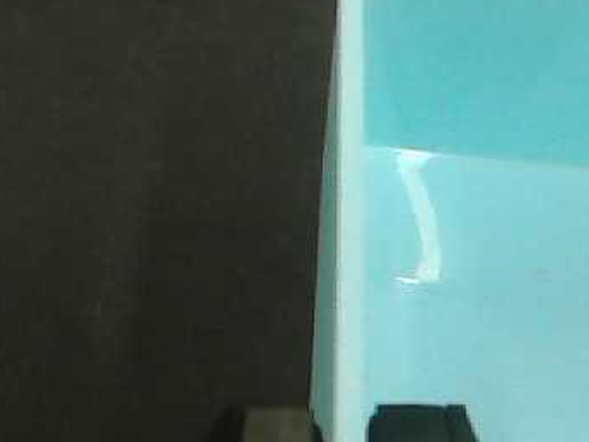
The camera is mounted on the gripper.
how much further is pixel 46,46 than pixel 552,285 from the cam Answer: ~263 mm.
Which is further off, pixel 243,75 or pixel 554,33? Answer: Pixel 243,75.
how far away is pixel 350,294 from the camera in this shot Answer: ~114 mm.
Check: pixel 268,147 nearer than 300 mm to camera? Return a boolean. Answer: False
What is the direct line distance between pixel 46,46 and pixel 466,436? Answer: ~456 mm.
